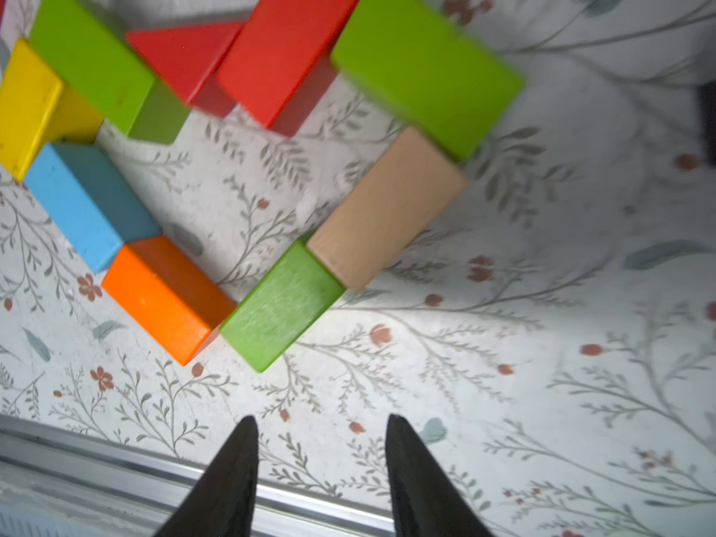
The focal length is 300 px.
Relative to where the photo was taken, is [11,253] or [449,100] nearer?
[449,100]

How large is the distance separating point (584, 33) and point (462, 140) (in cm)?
6.5

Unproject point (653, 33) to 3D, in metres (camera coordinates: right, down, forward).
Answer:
(0.107, -0.080, 0.121)

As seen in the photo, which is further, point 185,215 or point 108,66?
point 185,215

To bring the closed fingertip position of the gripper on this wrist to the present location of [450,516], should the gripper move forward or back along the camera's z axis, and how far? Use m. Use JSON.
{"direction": "back", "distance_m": 0.034}

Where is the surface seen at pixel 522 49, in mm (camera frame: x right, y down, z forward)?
(65, -81, 126)

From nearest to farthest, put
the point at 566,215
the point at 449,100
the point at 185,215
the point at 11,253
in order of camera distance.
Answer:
the point at 449,100
the point at 566,215
the point at 185,215
the point at 11,253

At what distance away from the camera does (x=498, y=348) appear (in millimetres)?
157

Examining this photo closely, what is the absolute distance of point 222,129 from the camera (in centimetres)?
14.6

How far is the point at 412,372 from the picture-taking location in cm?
16.5

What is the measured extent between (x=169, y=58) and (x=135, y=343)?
16.0cm

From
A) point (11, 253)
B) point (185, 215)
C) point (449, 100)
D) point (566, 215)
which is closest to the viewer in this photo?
point (449, 100)

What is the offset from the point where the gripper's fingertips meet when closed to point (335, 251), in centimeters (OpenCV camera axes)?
(0.0, -5.6, 3.0)

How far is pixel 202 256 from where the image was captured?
16.4cm

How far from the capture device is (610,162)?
0.132 m

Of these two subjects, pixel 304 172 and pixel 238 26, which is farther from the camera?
pixel 304 172

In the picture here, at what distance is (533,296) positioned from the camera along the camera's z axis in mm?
149

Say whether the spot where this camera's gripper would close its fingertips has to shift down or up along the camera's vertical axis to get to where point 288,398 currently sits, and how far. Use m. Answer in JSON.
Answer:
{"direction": "down", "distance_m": 0.024}

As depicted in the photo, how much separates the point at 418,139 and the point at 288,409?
155mm

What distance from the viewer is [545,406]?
0.160m

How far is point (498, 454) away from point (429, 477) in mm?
124

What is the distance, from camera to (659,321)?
14.5 centimetres

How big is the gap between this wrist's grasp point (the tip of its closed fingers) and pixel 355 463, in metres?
0.107

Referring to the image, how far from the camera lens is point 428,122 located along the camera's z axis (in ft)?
0.360

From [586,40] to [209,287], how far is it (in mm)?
195

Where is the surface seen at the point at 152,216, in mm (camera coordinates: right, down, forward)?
(-119, -28, 162)

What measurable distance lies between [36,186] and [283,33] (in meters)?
0.144
